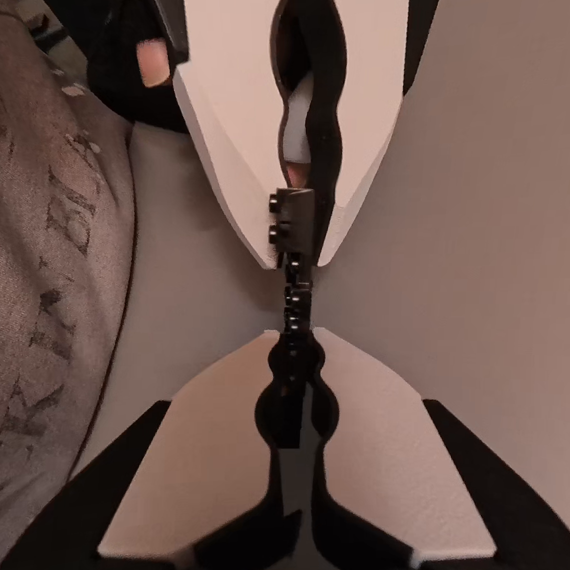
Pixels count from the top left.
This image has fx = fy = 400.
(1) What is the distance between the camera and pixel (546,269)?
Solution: 155 millimetres.
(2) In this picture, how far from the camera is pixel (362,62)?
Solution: 127 millimetres.
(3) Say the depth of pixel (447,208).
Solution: 184 millimetres.
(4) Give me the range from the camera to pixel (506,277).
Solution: 160 millimetres.
